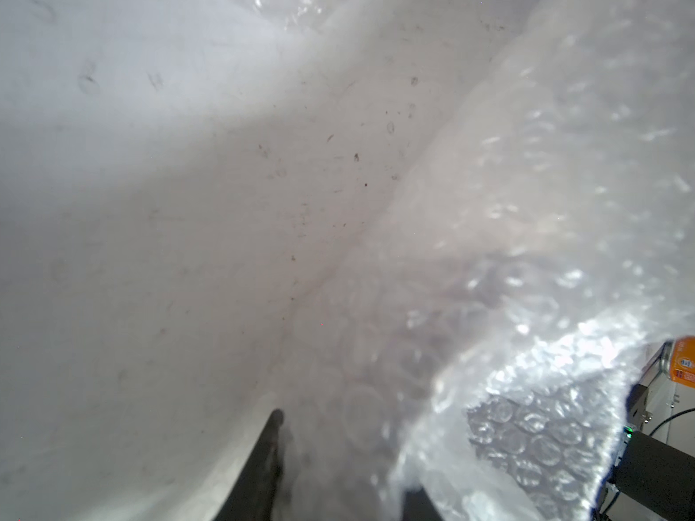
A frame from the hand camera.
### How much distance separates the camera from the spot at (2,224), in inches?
The depth is 2.3 inches.

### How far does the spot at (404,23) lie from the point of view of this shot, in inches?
Somewhere near 4.3 inches.

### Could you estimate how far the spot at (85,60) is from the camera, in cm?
Approximately 6.1 centimeters.

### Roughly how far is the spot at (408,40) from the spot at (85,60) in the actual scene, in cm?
It comes to 10.2 centimeters.

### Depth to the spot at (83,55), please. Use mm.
61 millimeters from the camera.

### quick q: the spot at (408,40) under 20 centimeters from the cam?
Yep

